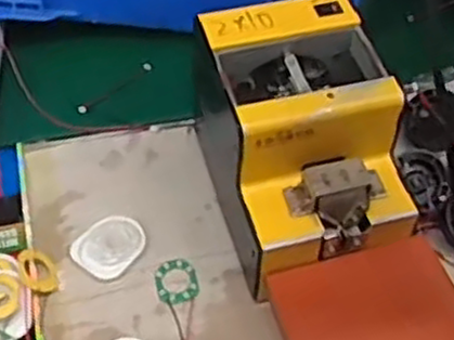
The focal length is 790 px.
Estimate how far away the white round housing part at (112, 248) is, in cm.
63.7
